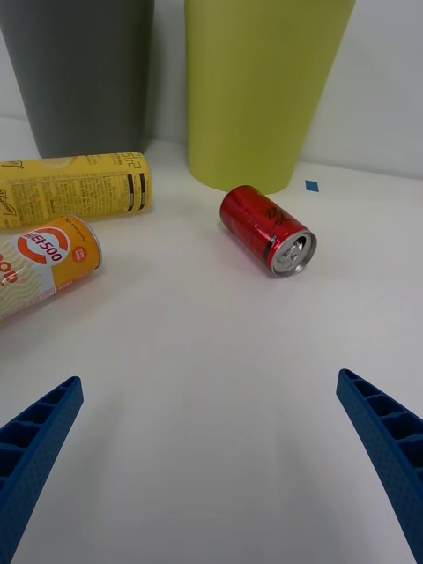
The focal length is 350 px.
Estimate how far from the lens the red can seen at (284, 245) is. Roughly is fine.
0.31 m.
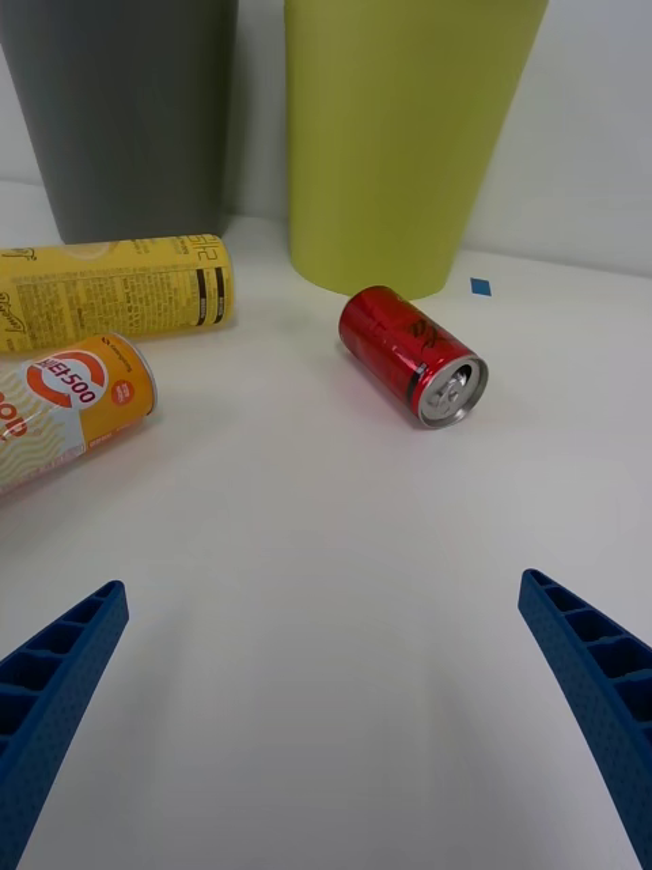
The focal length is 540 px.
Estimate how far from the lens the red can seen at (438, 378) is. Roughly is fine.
0.31 m.
